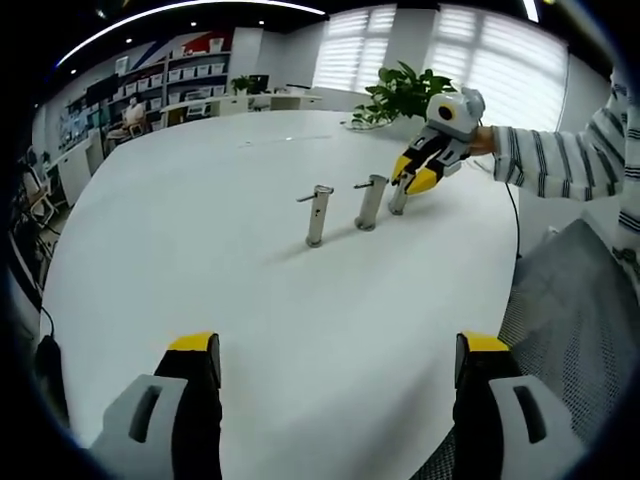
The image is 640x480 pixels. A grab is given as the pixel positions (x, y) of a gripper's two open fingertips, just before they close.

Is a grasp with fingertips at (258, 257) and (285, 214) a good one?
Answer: No

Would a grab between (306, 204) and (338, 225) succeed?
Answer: Yes

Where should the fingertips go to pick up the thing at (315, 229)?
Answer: [[308, 201], [328, 234]]

